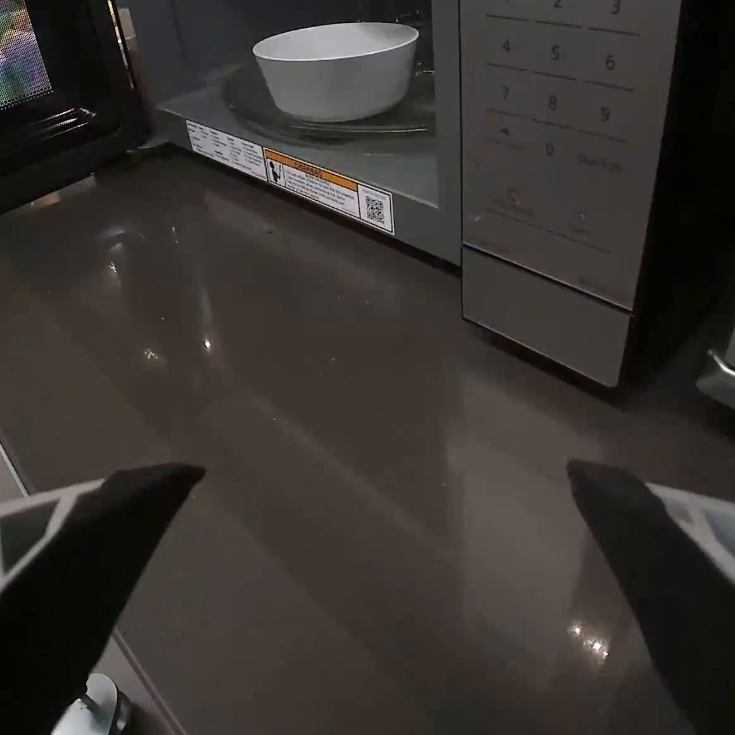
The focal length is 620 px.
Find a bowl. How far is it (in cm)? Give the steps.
Position in the image: (338, 67)
Edge pixels: (263, 79), (413, 67)
Span in pixels = √((413 - 263)² + (79 - 67)²) = 150 px
Real span ≈ 10.2 cm
Depth = focal length · real span / span in pixels = 620 · 10.2 / 150 = 42.2 cm
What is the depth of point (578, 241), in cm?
23.4
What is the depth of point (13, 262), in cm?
43.3
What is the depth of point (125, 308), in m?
0.368
